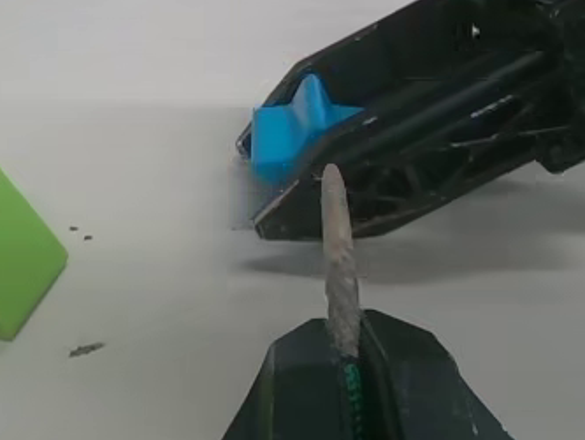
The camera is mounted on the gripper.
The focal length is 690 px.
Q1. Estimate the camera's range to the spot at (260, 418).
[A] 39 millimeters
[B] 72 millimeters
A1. B

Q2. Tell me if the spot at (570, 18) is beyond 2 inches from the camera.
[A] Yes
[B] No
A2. A

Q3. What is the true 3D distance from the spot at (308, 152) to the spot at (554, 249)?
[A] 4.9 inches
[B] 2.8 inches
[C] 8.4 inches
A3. B

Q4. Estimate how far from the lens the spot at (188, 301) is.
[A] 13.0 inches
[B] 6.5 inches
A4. B

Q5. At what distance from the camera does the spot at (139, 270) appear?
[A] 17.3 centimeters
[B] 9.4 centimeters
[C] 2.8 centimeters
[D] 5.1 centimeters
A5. A

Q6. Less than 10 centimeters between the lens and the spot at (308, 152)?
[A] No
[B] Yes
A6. A

